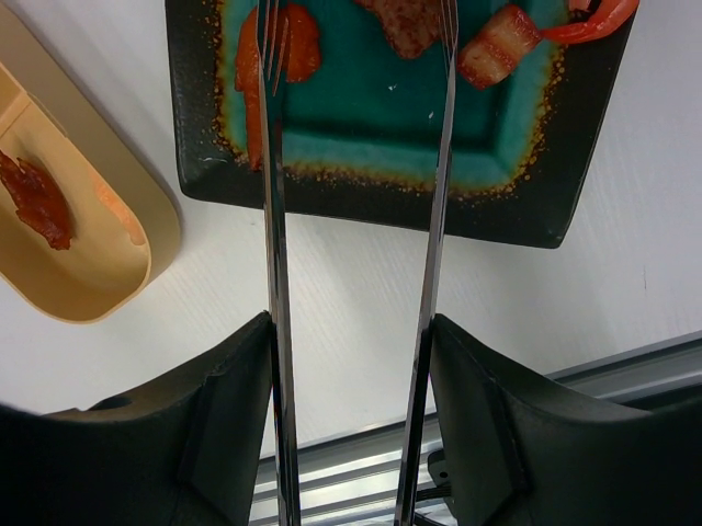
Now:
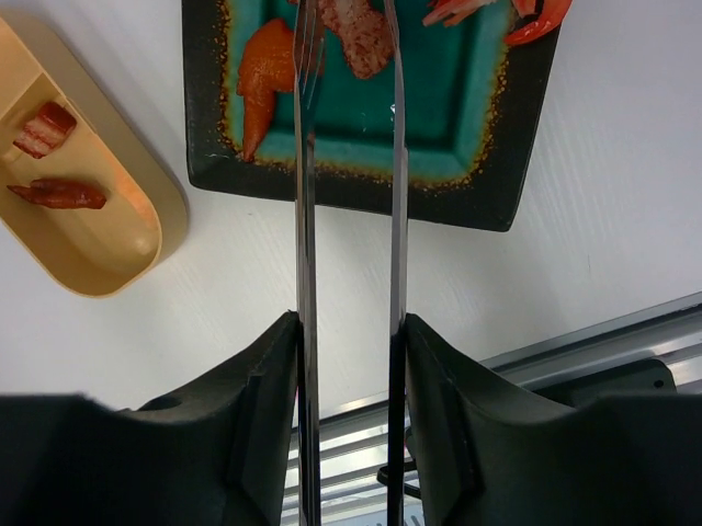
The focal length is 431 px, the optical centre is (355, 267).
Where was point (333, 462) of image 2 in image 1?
[349, 486]
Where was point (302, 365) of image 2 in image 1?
on the gripper
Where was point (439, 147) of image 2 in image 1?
[476, 147]
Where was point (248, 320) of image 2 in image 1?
hidden
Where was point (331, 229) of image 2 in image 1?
[347, 243]
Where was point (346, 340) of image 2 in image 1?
[363, 361]
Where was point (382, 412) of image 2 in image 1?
[402, 436]
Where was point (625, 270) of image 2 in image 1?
[687, 286]
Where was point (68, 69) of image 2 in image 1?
[29, 57]
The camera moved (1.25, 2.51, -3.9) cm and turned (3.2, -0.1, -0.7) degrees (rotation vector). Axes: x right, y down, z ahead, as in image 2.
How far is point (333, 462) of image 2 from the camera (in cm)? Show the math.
Match in image 1: (349, 486)
Lens distortion: small
With the camera's turn undone = (349, 486) rotated by (-3.2, 0.1, 0.7) degrees = (347, 517)
Parallax in y = 517 - 462 = 55 px
Pixels from centre = 517 - 267 = 250 px
Depth = (focal length * move down - pixels from centre * move ahead) / parallax = (431 * 2.51 - 250 * (-3.9)) / 55 = (1081.81 - (-975)) / 55 = 2056.81 / 55 = 37.4 cm
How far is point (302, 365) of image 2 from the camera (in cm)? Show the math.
Match in image 1: it moves with the camera, so can't triangulate
Depth ~ 12.2 cm
